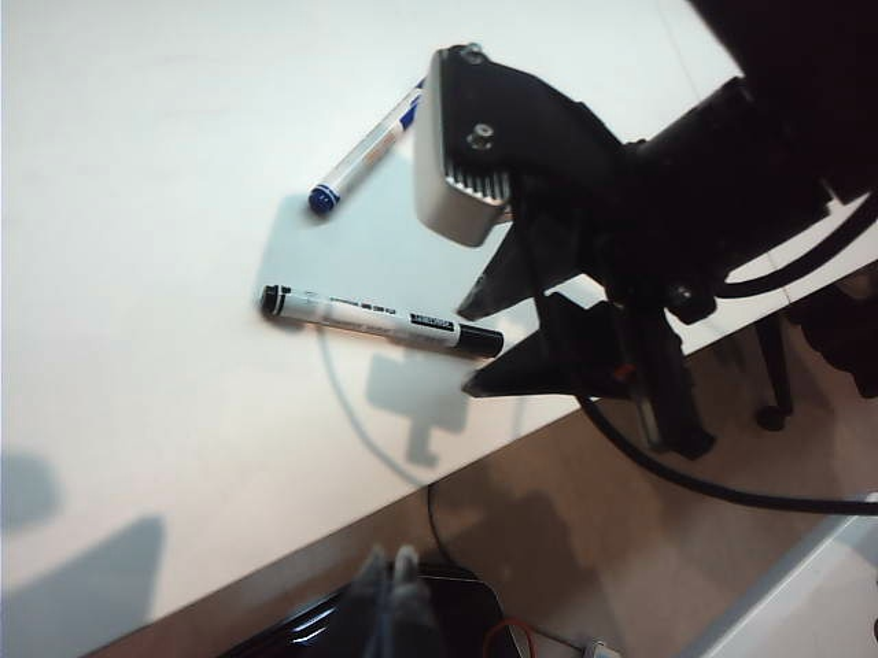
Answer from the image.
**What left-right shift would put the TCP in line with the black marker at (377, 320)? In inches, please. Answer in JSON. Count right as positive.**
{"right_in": -1.3}

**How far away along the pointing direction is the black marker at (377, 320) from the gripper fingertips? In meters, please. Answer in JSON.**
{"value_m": 0.242}

